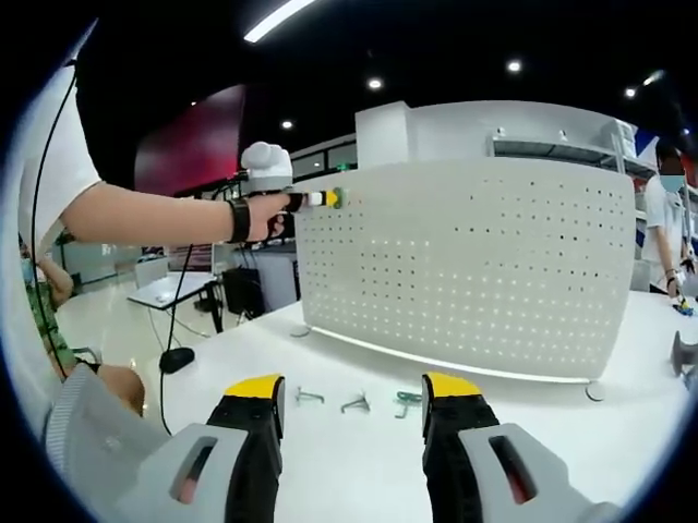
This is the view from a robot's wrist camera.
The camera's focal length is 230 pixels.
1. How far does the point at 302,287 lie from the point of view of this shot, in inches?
22.6 inches
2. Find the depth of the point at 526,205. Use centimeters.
26.3 centimeters
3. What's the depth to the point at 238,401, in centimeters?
7.5 centimeters
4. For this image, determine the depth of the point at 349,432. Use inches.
10.3 inches
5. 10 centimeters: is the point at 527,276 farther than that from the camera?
Yes
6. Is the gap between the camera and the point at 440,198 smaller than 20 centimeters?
No
